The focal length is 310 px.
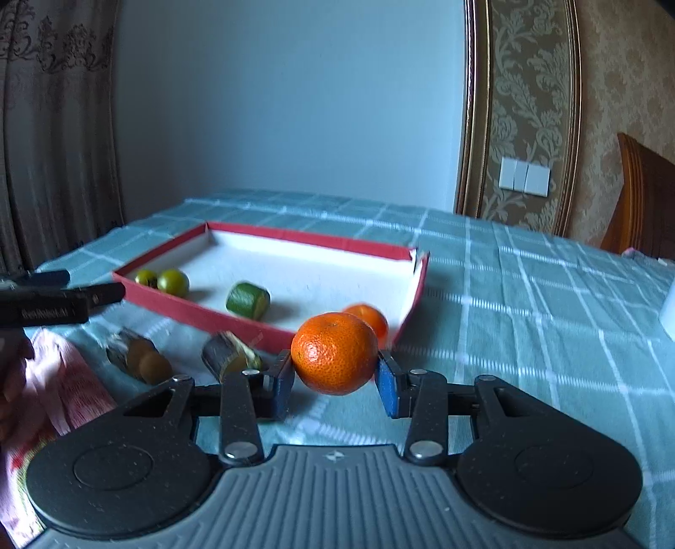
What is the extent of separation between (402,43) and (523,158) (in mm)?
491

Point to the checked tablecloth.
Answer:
[527, 304]

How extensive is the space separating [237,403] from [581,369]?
308mm

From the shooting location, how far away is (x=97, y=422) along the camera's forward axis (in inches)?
2.11

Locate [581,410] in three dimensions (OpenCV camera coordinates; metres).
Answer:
(0.203, 0.105, 0.183)

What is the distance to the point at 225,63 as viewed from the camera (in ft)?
2.63

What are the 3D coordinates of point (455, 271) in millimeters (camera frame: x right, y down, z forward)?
(164, -16, 406)

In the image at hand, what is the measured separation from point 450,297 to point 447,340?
8.4 centimetres

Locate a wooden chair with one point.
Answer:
(646, 199)

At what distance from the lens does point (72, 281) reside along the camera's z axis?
347 mm

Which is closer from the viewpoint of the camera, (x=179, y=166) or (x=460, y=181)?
(x=460, y=181)

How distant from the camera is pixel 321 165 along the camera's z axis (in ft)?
3.03

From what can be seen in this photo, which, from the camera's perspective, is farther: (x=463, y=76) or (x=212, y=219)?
(x=463, y=76)

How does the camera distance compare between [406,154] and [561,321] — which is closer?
[561,321]

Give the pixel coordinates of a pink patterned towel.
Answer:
[63,397]

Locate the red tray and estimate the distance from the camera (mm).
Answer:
[270,334], 234 mm

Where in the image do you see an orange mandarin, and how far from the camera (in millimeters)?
[334,353], 119 millimeters

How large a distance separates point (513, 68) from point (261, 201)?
0.81m

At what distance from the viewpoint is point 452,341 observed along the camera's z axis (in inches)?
10.65

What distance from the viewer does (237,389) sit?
0.08m

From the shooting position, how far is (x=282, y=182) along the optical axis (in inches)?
37.87

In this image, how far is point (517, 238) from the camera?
1.786 feet
